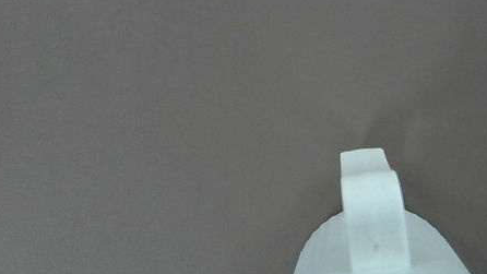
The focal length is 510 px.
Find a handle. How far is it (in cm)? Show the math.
Position in the image: (371, 193)
Endpoints: (344, 213), (403, 206)
Size in pixels = √((403 − 344)² + (213 − 206)²) = 59 px
Actual size ≈ 1.8 cm
Depth = focal length × actual size ÷ size in pixels = 510 × 1.8 ÷ 59 = 15.6 cm
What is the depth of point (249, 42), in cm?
23.6
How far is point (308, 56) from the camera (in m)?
0.234
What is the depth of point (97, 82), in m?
0.243
